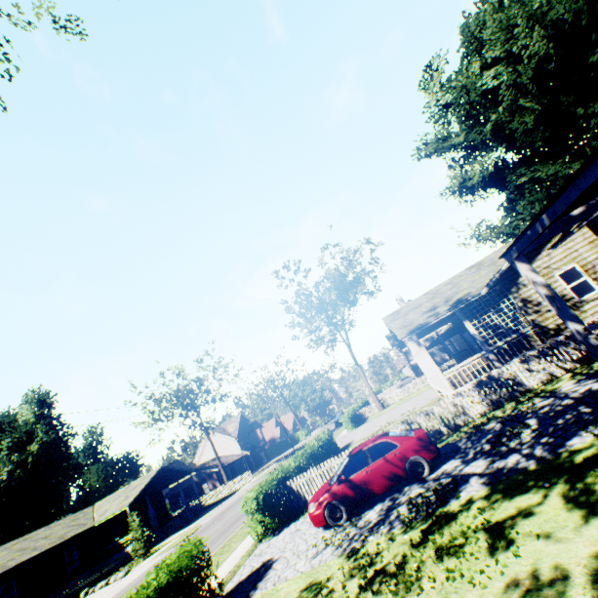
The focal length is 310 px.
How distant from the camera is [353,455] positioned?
10661 millimetres

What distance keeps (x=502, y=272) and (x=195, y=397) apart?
138ft

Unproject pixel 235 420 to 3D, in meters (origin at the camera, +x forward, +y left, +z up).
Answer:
(66.46, 13.58, -26.18)

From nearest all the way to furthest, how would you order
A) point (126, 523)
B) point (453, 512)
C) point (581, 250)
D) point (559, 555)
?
point (559, 555) < point (453, 512) < point (581, 250) < point (126, 523)

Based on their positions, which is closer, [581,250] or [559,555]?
[559,555]

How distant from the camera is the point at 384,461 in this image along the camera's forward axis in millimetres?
10213

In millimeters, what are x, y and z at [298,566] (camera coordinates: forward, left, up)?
(8686, 27, -7500)

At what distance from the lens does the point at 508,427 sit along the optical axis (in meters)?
10.3

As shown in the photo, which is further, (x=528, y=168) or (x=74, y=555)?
(x=528, y=168)

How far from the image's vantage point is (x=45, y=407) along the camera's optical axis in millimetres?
46880

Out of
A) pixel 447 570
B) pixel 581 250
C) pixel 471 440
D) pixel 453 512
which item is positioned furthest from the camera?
pixel 581 250

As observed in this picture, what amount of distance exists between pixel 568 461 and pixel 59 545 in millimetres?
39814

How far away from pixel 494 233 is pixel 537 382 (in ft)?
145

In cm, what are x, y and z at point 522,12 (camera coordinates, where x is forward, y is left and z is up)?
(2827, -1986, 2548)

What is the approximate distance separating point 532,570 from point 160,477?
40036mm

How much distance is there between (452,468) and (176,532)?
1348 inches

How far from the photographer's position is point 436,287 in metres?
21.1

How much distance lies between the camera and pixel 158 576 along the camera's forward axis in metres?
7.74

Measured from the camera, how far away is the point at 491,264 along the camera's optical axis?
18.5 metres

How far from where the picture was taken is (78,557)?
28782 millimetres

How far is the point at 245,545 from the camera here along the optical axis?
13.1m

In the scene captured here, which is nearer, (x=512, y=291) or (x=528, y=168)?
(x=512, y=291)

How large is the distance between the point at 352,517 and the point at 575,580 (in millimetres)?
7063
